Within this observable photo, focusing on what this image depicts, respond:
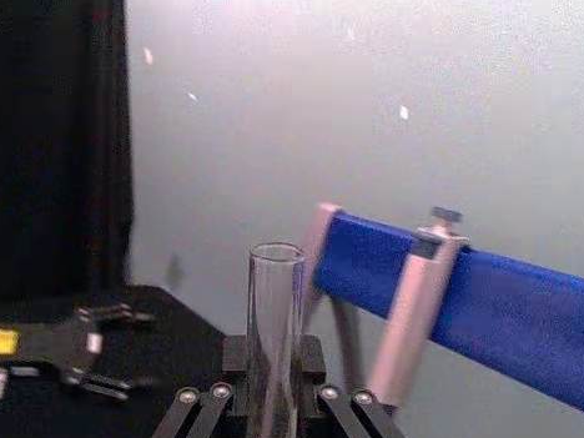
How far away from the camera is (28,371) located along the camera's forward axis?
40.7 cm

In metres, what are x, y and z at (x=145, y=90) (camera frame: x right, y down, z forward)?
(-0.292, -0.257, 0.947)

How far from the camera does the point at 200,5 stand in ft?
2.50

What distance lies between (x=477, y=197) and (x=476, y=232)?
0.103 ft

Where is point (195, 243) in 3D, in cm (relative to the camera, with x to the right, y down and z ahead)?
(-16.9, 4.3, 85.0)

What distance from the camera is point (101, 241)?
3.378ft

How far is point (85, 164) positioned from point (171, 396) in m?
0.59

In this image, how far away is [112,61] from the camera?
973 millimetres

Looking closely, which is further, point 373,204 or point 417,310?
point 373,204

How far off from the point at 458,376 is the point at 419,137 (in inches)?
8.95

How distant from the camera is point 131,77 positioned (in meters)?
0.99

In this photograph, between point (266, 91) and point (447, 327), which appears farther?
point (266, 91)

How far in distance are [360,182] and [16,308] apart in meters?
0.64

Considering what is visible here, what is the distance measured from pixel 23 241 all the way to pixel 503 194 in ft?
2.94

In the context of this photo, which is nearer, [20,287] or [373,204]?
[373,204]

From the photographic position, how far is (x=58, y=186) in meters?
0.97

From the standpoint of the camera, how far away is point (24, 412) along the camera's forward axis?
1.793ft

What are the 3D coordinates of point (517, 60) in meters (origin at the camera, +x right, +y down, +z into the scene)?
(0.183, -0.130, 0.409)

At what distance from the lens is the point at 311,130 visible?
602mm

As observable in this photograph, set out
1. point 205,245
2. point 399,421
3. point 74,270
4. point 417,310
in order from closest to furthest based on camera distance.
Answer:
1. point 417,310
2. point 399,421
3. point 205,245
4. point 74,270

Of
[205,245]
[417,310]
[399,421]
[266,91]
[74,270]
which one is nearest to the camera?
[417,310]

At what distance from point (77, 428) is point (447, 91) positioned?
0.52 meters

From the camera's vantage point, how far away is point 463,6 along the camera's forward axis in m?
0.44
